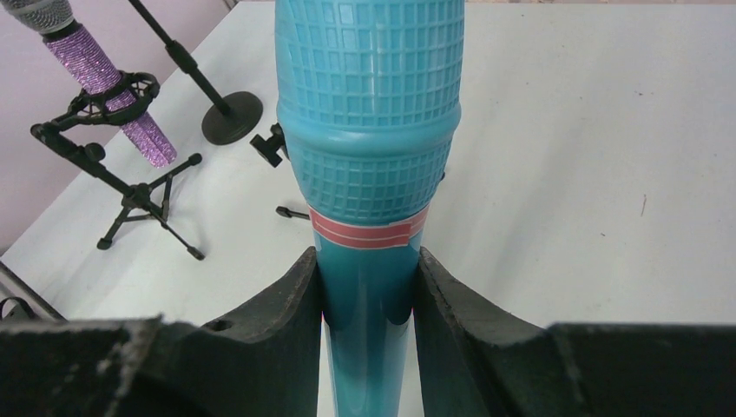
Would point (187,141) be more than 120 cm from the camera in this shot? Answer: No.
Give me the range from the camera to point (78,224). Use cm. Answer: 61.0
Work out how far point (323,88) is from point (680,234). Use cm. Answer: 39.5
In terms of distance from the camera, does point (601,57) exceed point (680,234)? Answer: Yes.
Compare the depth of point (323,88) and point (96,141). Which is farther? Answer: point (96,141)
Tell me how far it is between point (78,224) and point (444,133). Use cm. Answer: 72.9
